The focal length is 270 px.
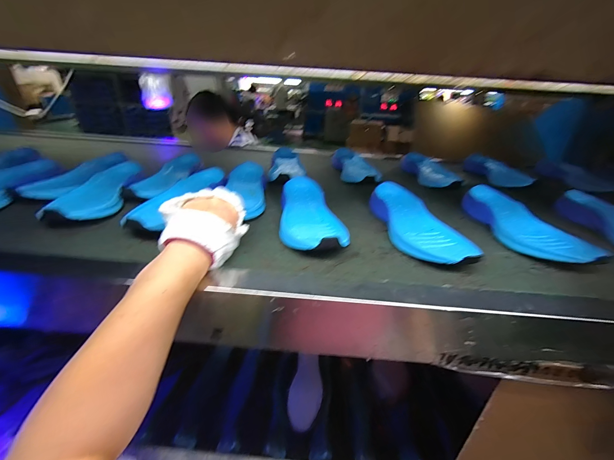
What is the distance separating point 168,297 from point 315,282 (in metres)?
0.163

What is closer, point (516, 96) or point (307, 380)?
point (307, 380)

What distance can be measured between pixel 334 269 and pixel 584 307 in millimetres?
287

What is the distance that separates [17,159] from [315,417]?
0.884m

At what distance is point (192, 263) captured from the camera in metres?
0.298

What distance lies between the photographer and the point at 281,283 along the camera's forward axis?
1.072 ft

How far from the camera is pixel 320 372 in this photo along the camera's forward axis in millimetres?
646

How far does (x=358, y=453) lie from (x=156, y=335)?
0.529m

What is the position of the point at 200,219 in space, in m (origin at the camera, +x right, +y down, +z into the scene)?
(-0.130, -0.012, 0.327)

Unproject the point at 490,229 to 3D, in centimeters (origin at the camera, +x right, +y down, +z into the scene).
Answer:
(32.3, 0.0, 47.1)

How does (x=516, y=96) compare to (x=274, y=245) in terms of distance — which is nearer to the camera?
(x=274, y=245)

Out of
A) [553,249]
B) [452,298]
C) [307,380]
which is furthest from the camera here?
[307,380]

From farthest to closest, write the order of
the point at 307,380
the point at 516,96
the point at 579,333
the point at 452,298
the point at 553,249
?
the point at 516,96 → the point at 307,380 → the point at 579,333 → the point at 553,249 → the point at 452,298

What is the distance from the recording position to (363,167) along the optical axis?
0.706 meters

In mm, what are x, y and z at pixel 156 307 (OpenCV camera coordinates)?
(-148, 77, 263)

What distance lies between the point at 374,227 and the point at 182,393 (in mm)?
594

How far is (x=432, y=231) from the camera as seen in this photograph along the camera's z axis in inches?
17.32

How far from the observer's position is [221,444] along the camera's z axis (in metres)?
0.556

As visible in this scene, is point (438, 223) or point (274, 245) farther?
point (438, 223)

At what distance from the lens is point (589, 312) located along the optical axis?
30.1 cm

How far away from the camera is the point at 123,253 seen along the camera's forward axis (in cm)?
37.1

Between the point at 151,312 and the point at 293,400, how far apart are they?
0.492m

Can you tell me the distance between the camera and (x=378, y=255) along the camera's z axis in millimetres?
399
